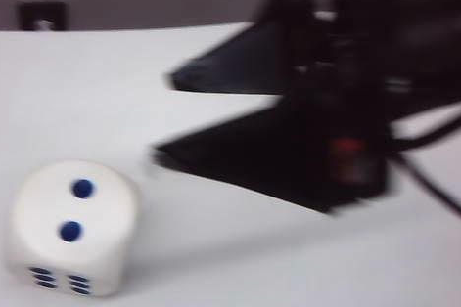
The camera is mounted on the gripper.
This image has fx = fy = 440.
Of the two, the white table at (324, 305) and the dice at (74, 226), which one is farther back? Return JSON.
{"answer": "white table"}

